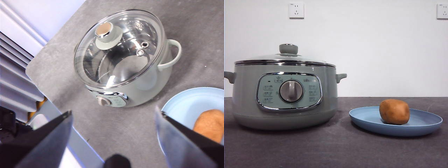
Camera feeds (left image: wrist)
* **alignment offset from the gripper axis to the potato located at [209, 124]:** 18cm right / 11cm down
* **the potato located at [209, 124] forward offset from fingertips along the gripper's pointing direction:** 14cm
